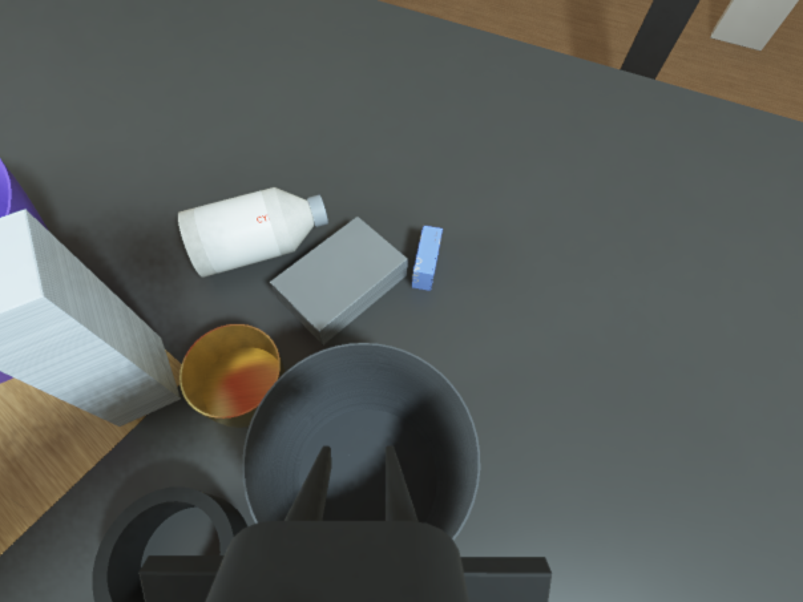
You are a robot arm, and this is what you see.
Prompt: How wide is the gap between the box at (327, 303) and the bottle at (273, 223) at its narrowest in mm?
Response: 15

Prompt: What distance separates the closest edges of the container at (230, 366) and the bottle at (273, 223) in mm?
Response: 71

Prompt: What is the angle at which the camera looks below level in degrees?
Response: 61

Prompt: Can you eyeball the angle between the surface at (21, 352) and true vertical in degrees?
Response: 0

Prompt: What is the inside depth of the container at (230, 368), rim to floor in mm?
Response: 41

